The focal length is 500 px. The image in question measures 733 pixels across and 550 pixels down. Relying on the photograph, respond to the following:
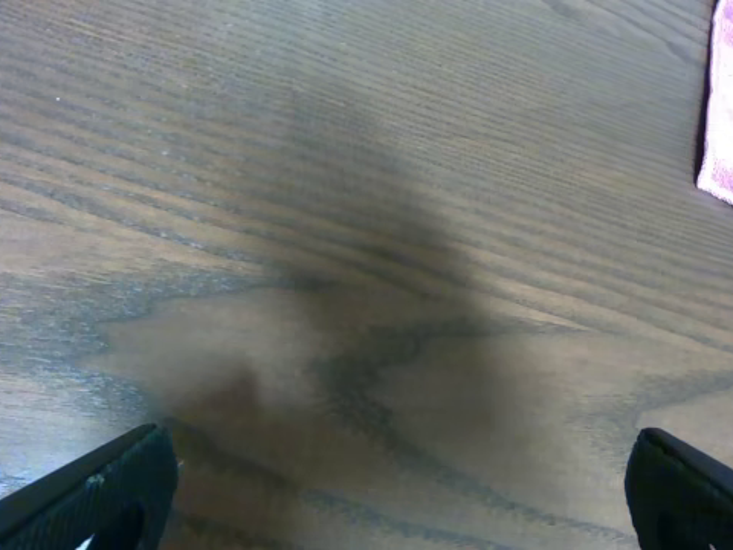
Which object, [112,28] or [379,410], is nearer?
[379,410]

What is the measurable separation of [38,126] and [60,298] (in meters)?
0.062

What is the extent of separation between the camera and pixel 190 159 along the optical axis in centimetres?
18.2

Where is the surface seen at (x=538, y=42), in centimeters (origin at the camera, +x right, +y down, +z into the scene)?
(9.0, -12.1, 25.2)

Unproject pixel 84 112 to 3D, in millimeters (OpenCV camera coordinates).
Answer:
(-99, -57, 179)

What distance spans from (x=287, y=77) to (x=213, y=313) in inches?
4.07

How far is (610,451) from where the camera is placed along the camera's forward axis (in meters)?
0.183

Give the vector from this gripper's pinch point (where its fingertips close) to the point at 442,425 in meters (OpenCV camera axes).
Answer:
(0.022, 0.018, 0.076)

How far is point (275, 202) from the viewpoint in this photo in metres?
0.185

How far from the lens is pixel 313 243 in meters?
0.183

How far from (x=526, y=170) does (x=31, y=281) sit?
192mm

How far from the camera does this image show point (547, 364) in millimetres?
189

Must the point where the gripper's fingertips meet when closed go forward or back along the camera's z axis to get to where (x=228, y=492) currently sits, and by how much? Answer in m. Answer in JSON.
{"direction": "forward", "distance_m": 0.054}

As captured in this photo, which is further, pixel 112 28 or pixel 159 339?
pixel 112 28

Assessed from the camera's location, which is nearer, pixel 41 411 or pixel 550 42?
pixel 41 411

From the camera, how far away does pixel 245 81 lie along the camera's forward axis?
200mm

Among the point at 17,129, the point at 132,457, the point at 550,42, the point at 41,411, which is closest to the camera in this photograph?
the point at 132,457

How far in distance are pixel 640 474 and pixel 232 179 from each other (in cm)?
15.5

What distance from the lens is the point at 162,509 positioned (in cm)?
9.9

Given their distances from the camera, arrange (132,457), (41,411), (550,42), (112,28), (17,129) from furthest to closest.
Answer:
(550,42)
(112,28)
(17,129)
(41,411)
(132,457)

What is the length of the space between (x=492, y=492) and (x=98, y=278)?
0.484 ft

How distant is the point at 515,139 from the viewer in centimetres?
22.5

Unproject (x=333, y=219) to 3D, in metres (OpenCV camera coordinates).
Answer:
(-0.012, -0.021, 0.188)

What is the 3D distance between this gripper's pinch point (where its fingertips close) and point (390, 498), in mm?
74

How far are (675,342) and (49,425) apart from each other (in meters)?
0.234

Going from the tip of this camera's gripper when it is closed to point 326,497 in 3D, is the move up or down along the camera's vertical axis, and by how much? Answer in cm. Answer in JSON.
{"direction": "down", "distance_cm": 3.5}

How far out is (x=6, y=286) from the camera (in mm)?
154
